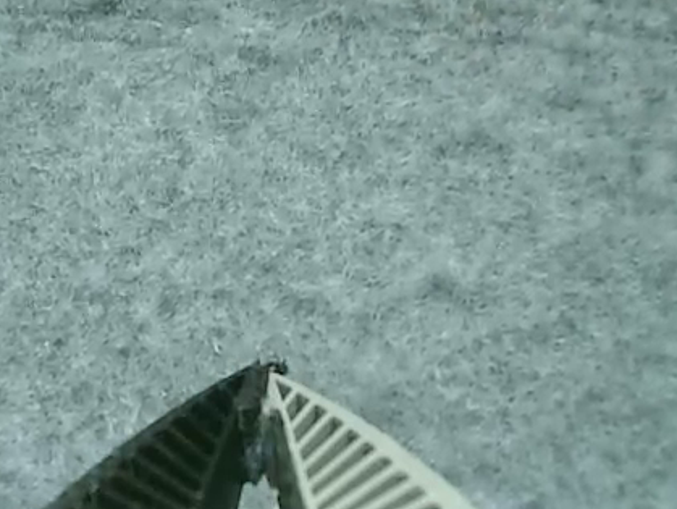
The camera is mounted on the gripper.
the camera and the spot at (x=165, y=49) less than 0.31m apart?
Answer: Yes.
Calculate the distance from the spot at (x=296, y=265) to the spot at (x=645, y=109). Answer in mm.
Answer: Approximately 76mm.
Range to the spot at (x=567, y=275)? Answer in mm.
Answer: Maybe 146mm.
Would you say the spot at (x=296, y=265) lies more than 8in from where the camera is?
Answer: No.
